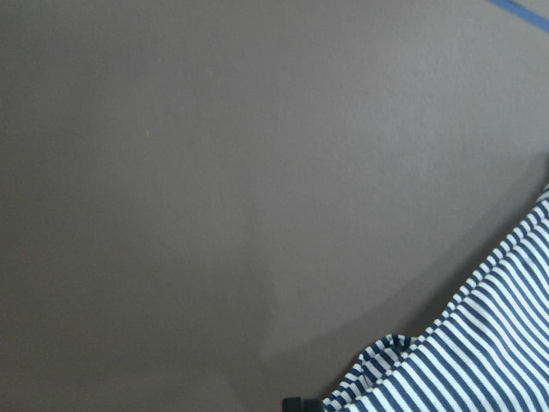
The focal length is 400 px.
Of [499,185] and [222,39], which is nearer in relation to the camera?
[222,39]

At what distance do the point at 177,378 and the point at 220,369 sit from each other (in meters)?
0.021

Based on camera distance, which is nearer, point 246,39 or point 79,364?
point 79,364

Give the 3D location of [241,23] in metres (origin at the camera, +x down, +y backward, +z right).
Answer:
(-0.106, -0.228, -0.019)

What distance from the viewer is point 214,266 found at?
0.200m

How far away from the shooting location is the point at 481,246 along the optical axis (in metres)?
0.235

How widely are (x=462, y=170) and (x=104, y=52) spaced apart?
214 millimetres

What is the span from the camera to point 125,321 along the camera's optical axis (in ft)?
0.614

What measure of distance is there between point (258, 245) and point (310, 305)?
0.136 feet

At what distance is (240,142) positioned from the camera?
215mm

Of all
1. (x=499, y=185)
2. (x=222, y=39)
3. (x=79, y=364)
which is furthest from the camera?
(x=499, y=185)

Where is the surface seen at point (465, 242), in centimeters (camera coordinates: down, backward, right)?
(2.0, -23.3, 11.1)

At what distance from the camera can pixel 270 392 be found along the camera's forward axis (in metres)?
0.195

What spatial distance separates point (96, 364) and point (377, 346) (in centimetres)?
13.8

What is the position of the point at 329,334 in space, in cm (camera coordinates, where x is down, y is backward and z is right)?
(6.5, -20.6, 2.8)

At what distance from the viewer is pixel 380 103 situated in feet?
0.780

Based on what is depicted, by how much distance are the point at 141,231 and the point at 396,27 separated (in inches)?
7.74

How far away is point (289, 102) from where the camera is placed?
0.225 m

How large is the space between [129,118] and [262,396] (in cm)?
15.4

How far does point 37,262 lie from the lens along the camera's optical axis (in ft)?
0.604

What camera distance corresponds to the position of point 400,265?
222 millimetres

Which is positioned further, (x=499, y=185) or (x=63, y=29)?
(x=499, y=185)

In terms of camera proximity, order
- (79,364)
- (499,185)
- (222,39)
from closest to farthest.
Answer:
(79,364)
(222,39)
(499,185)
